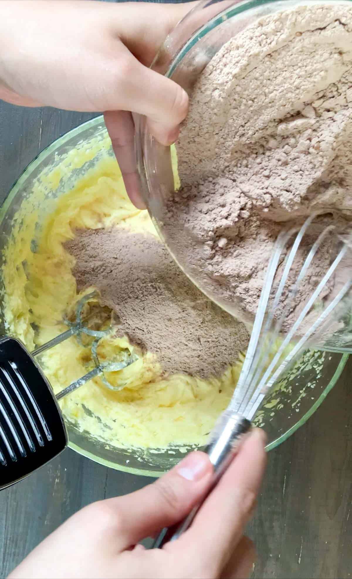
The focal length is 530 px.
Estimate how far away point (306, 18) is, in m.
0.290
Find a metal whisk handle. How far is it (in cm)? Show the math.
Pixel: (220, 462)
Endpoints: (160, 548), (241, 415)
Apparent size = sqrt((241 - 160)**2 + (548 - 415)**2) = 156 px
Actual size ~ 9.0 cm
Depth = focal length * actual size / apparent size = 530 * 9.0 / 156 = 30.6 cm
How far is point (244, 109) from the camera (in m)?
0.320
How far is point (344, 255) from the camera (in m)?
0.358
